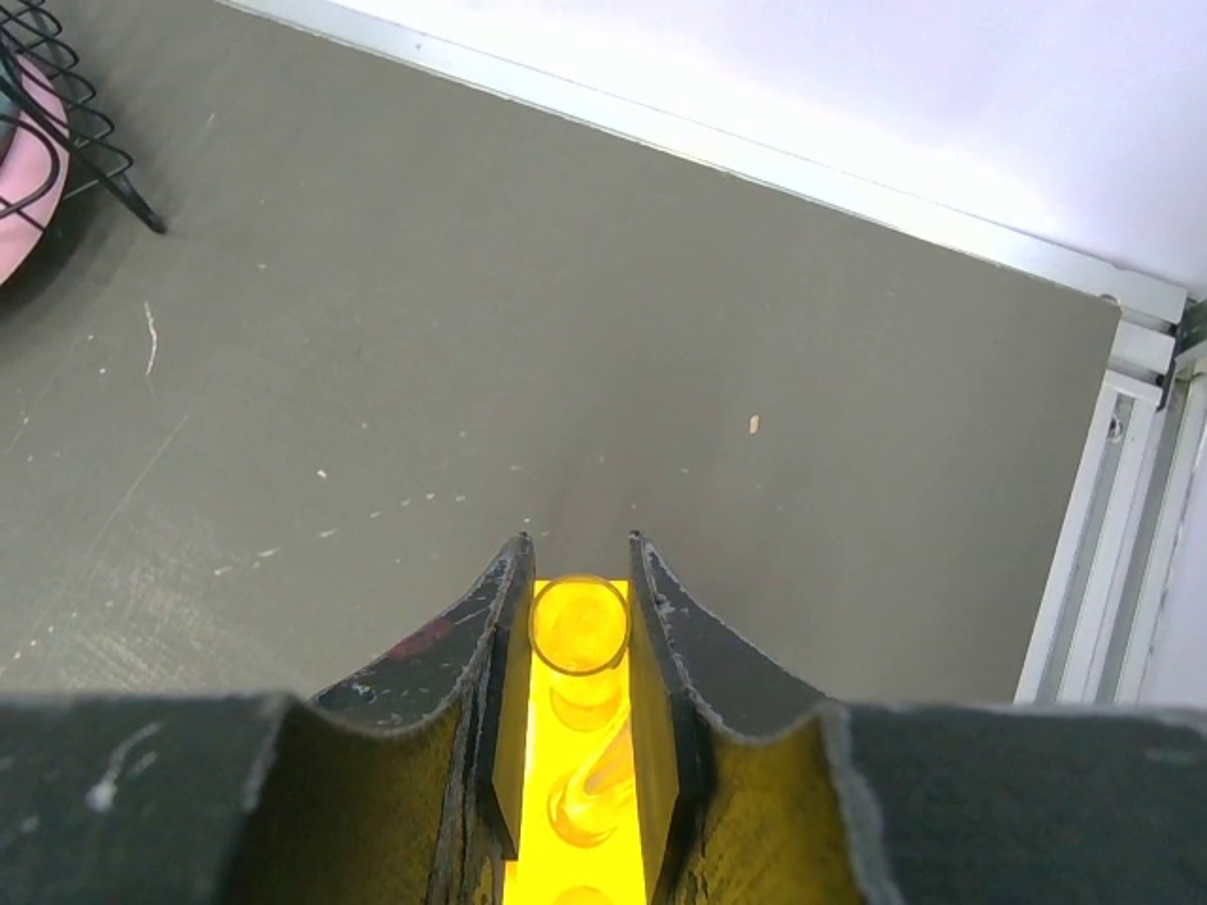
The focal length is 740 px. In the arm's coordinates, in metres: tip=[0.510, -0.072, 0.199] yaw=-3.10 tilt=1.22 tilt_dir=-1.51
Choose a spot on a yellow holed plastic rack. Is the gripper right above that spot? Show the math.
Yellow holed plastic rack: at (579, 838)
Spot straight below the gripper: (595, 615)
Error right in the picture ≈ -0.004 m
Error up in the picture ≈ -0.063 m
Picture right, in the arm's axes = (cos(yaw), sin(yaw)) = (cos(-3.10), sin(-3.10)) = (-0.999, -0.042)
Picture up, in the arm's axes = (-sin(yaw), cos(yaw)) = (0.042, -0.999)
Move = error right * picture right + error up * picture up = -0.004 * (-0.999, -0.042) + (-0.063) * (0.042, -0.999) = (0.001, 0.063) m
Goal = tip + move = (0.510, -0.072) + (0.001, 0.063) = (0.511, -0.009) m
Distance to move = sqrt(0.001^2 + 0.063^2) = 0.063 m
Lined up (within 0.02 m)? 0.063 >= 0.02, so no
